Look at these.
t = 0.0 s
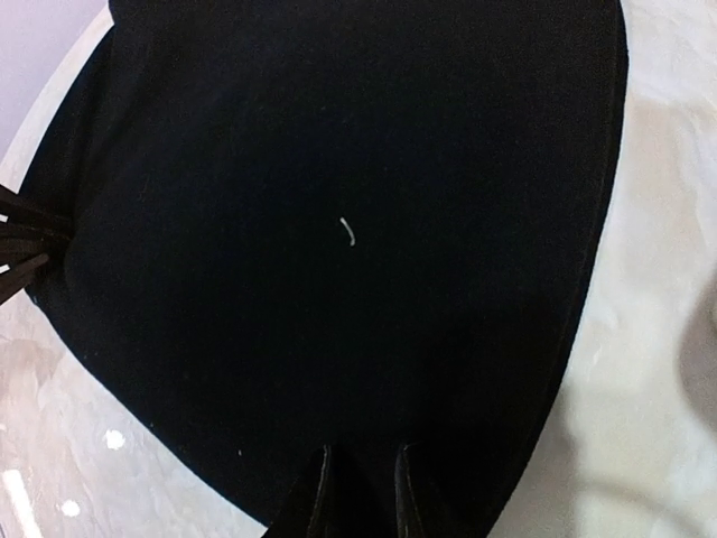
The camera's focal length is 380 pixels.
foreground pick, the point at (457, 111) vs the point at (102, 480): point at (457, 111)
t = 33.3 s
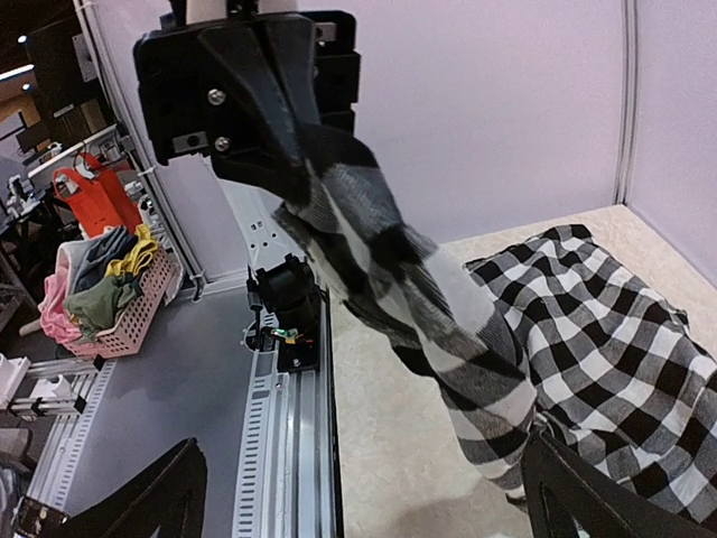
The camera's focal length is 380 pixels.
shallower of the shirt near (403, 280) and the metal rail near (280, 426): shirt
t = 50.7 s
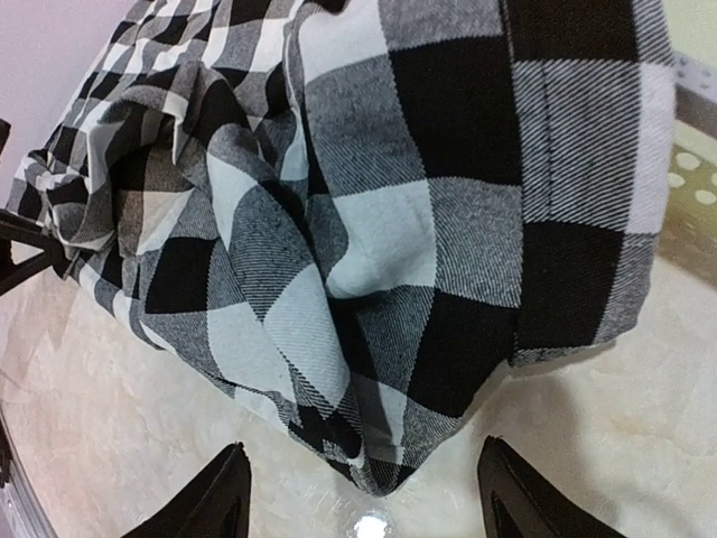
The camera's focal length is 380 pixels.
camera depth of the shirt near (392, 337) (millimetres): 125
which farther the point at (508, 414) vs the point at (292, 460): point at (292, 460)
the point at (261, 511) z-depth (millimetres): 156
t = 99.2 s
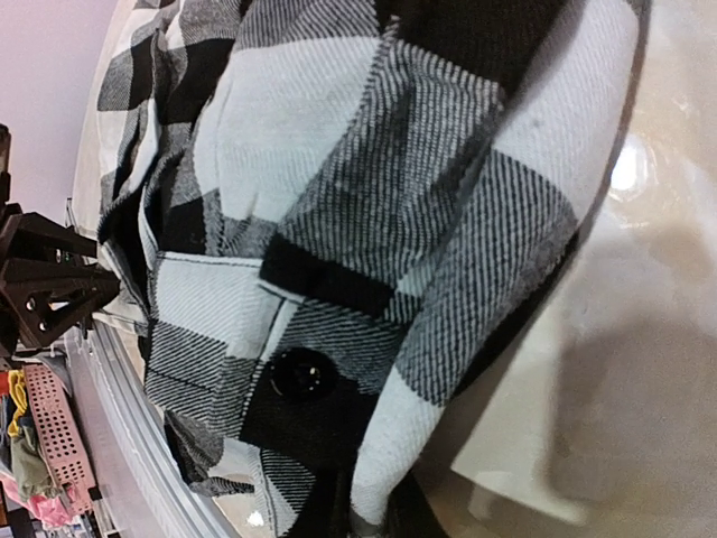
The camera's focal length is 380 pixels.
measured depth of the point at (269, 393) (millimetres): 79
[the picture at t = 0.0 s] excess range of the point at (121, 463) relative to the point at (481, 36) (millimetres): 22
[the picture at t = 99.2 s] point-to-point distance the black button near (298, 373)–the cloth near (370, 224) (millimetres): 35
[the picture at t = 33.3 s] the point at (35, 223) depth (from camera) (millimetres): 3111
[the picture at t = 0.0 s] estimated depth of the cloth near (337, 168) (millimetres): 126
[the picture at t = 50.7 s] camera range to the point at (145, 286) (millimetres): 168
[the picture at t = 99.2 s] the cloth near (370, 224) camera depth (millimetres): 61
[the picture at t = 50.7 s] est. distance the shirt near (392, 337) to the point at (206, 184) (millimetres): 116
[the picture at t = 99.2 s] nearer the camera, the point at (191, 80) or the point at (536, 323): point at (536, 323)
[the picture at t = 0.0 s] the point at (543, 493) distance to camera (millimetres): 83
